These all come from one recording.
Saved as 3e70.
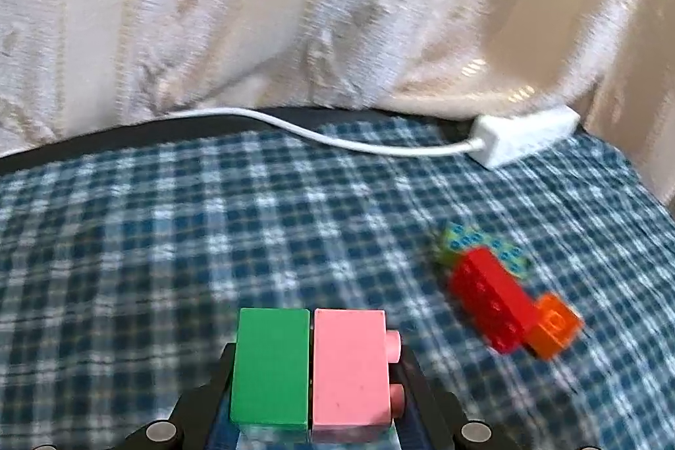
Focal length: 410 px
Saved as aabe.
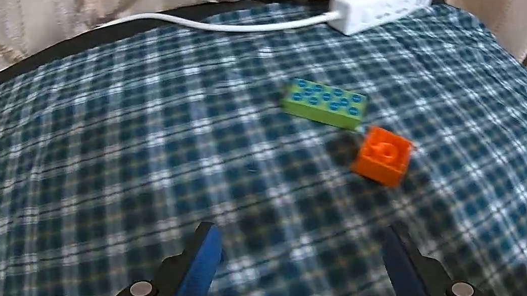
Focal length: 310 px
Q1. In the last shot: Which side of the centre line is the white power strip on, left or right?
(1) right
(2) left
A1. 1

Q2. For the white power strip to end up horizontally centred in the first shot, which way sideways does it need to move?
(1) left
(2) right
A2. 1

